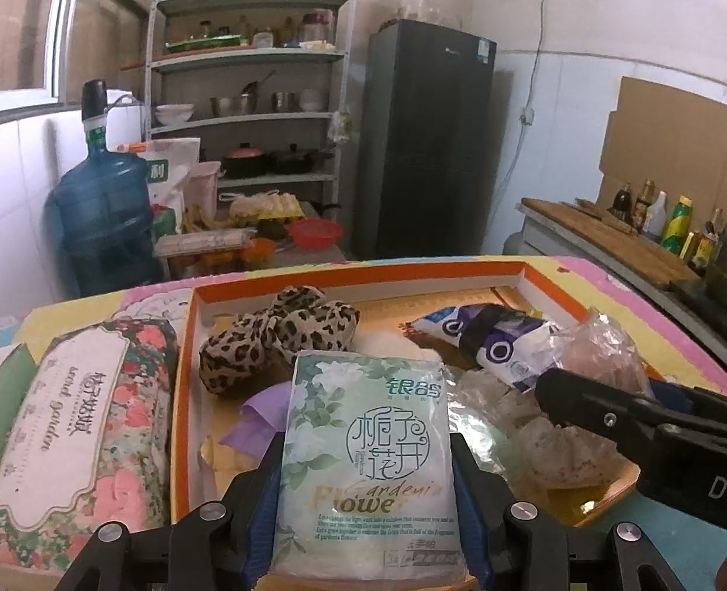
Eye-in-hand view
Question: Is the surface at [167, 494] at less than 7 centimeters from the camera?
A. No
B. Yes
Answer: A.

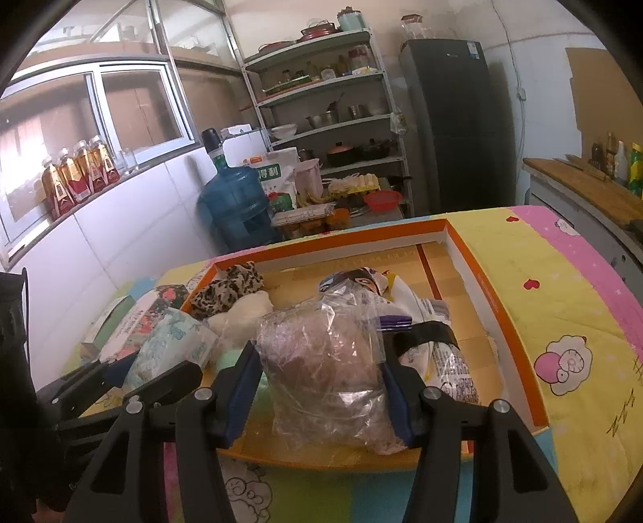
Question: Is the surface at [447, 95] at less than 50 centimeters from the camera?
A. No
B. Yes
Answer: A.

